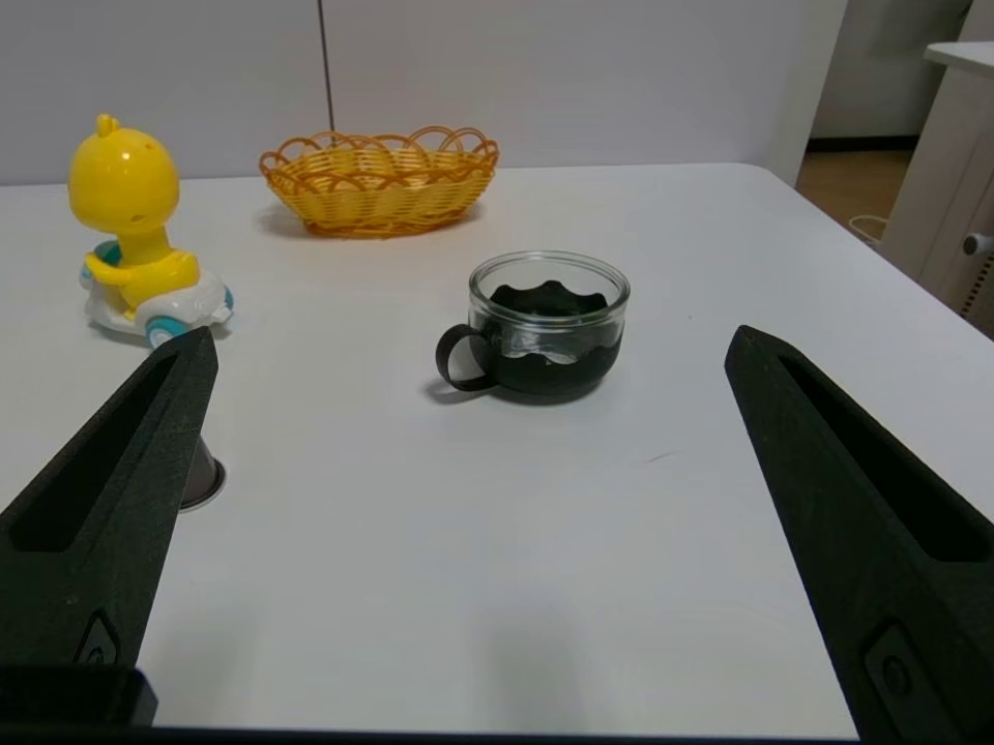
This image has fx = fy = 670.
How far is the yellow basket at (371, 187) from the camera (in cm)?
49.4
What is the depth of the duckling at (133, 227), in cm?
34.2
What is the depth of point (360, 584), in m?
0.248
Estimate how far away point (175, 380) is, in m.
0.101
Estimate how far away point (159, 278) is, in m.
0.371
